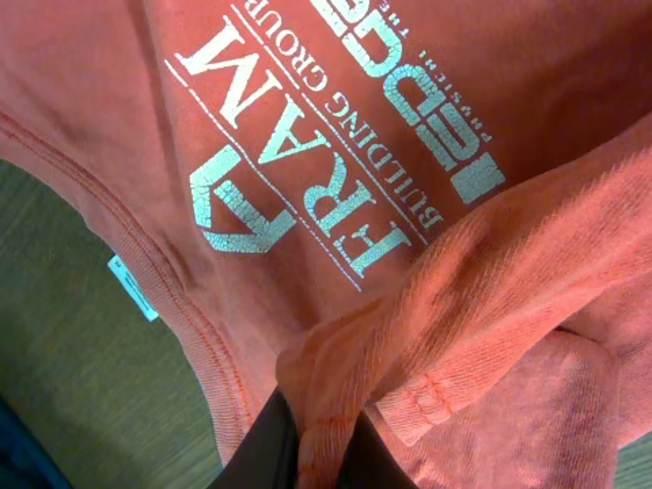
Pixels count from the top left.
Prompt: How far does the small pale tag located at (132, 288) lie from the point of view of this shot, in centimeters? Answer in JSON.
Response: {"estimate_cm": 20.0}

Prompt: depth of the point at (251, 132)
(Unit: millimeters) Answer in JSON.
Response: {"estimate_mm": 151}

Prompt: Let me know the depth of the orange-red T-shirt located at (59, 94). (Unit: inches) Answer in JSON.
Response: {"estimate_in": 7.0}

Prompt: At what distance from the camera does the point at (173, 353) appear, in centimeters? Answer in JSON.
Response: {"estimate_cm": 20.4}

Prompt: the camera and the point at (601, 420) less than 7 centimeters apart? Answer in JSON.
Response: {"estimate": false}

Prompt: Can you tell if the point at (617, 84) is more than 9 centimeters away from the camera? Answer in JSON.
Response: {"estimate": true}

